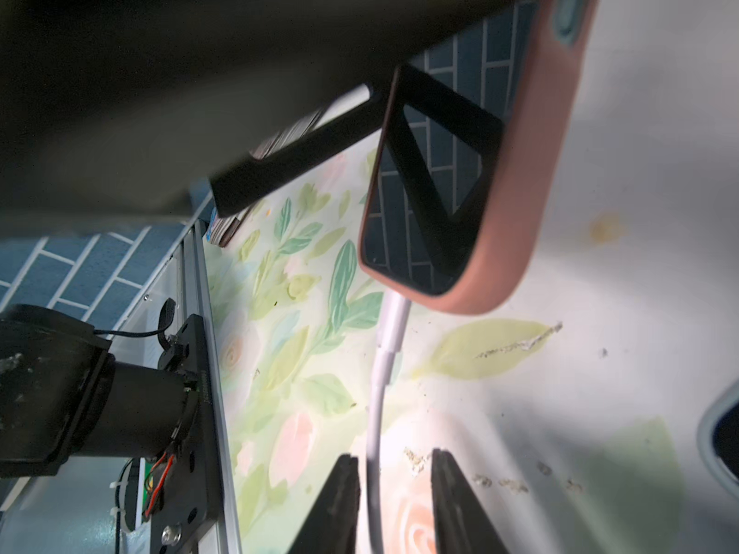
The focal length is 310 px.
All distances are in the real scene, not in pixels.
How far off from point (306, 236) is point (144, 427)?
0.180m

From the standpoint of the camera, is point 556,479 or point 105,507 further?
point 105,507

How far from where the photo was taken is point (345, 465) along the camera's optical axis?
3.37 inches

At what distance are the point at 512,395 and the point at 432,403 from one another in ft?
0.120

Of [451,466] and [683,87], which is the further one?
[683,87]

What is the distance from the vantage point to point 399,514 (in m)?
0.132

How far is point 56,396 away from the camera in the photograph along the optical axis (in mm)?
198

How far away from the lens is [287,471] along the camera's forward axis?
0.601ft

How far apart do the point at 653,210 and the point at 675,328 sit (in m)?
0.045

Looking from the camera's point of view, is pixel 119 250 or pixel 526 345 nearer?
pixel 526 345

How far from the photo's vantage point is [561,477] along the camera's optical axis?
10.2 centimetres

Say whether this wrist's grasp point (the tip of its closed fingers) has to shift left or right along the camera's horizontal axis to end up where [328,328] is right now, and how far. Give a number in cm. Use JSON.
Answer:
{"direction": "left", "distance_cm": 3.3}

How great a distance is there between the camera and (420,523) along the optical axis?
12.5 cm

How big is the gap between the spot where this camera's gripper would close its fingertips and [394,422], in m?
0.059

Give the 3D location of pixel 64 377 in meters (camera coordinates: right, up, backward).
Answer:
(-0.188, -0.058, -0.202)

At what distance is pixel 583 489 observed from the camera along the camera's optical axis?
9.7 centimetres

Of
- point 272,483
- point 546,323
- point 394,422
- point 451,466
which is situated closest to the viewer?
point 451,466

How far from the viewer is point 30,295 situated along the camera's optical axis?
45.1cm

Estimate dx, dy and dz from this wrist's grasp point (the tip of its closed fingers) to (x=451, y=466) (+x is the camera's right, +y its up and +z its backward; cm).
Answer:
(1.7, 0.5, 1.1)

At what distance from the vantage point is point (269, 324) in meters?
0.257

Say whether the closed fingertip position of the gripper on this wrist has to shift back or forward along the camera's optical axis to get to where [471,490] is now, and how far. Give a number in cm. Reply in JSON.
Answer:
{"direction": "back", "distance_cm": 2.1}

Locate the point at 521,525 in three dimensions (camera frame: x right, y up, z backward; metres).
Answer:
(0.054, -0.082, -0.104)

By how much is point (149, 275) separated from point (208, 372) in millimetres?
307

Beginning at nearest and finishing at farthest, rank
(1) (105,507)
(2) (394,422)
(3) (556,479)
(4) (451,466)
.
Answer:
(4) (451,466) → (3) (556,479) → (2) (394,422) → (1) (105,507)

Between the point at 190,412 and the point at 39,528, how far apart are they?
14.24 inches

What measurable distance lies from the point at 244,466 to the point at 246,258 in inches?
7.46

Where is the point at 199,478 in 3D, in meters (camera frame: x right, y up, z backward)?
(-0.116, -0.130, -0.217)
